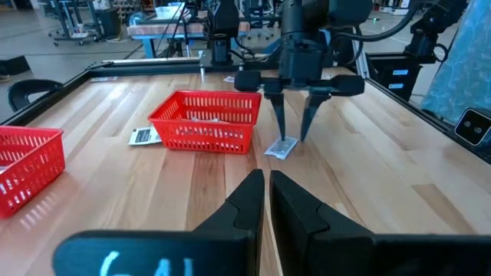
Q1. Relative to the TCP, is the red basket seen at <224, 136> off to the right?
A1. No.

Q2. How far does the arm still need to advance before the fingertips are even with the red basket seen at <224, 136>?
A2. 233 mm.

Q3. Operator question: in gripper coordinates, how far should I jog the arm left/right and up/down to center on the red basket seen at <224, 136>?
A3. 43 mm left; 59 mm down.

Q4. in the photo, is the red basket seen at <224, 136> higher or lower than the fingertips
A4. Higher.

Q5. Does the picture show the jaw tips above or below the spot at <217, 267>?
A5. Above.

